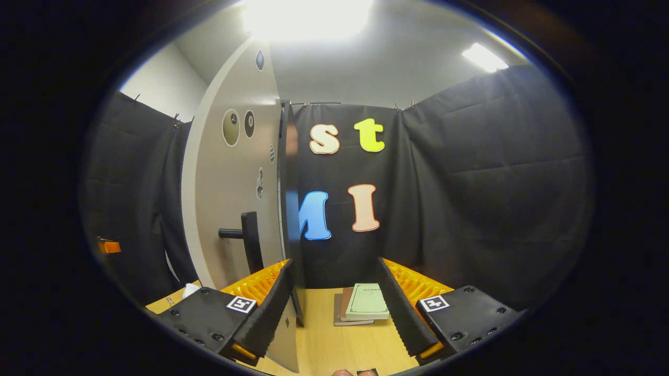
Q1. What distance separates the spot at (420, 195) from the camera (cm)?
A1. Estimated at 94.1 centimeters.

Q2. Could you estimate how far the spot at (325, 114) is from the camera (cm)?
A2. Roughly 106.1 centimeters.

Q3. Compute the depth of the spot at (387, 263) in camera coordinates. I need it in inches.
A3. I'd estimate 5.2 inches.

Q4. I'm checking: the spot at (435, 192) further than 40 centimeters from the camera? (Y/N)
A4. Y

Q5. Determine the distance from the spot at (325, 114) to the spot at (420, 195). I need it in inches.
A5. roughly 34.8 inches

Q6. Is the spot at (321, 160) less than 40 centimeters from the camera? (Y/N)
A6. N

